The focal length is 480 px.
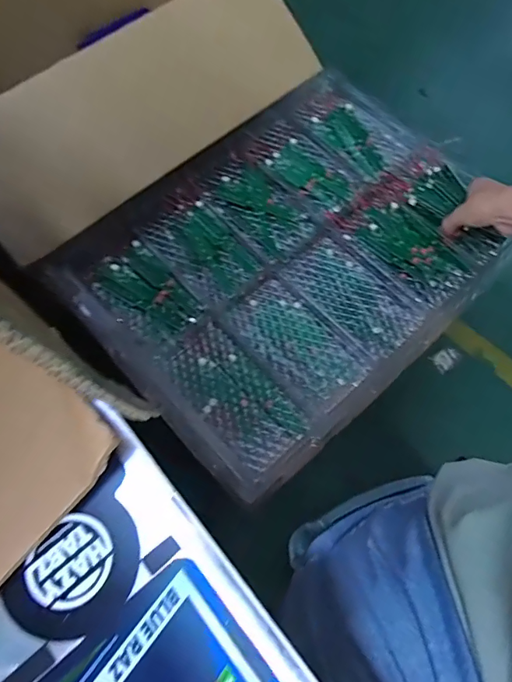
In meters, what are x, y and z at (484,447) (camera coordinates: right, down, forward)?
(0.547, 0.255, 1.116)

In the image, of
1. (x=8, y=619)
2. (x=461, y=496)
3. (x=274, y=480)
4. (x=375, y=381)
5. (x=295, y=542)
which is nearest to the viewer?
(x=8, y=619)

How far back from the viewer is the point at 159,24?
0.670 meters

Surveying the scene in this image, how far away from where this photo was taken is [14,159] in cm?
58.7

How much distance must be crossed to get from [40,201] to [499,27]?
1722 millimetres

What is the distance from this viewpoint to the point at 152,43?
671 millimetres

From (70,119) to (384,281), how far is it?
1.518 feet

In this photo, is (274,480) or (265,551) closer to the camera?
(274,480)

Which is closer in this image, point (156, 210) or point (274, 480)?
point (274, 480)

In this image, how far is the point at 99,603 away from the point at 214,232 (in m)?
0.521

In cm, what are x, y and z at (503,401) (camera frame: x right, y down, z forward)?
(59.8, 14.7, 112.6)

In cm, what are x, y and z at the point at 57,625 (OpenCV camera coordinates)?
(-9.6, 13.9, 23.7)

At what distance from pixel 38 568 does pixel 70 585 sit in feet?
0.063

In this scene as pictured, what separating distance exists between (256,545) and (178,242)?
66.4cm

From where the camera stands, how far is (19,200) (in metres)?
0.596

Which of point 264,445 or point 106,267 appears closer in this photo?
point 264,445

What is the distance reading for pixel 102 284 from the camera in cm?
64.5

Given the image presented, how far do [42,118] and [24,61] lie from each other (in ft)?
1.886

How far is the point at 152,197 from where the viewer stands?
0.692 m

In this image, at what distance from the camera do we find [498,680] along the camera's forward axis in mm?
331

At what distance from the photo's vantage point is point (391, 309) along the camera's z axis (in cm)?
62.8

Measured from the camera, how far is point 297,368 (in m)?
0.600

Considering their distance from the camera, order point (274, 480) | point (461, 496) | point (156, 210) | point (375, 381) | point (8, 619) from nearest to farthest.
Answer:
point (8, 619) → point (461, 496) → point (274, 480) → point (375, 381) → point (156, 210)
